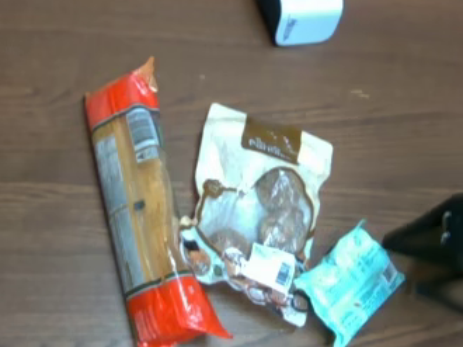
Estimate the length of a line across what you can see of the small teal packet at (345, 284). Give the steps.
Actual span ≈ 7.3 cm
Endpoints: (323, 260), (372, 314)
Span in pixels = √((372 − 323)² + (314 − 260)²) = 73 px
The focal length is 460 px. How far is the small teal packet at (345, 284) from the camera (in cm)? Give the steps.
Distance from the camera = focal length × actual span / span in pixels = 460 × 7.3 / 73 = 46.0 cm
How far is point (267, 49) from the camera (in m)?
0.601
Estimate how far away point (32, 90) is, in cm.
50.8
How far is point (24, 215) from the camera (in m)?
0.448
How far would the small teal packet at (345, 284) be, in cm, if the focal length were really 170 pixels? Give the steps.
Distance from the camera = focal length × actual span / span in pixels = 170 × 7.3 / 73 = 17.0 cm
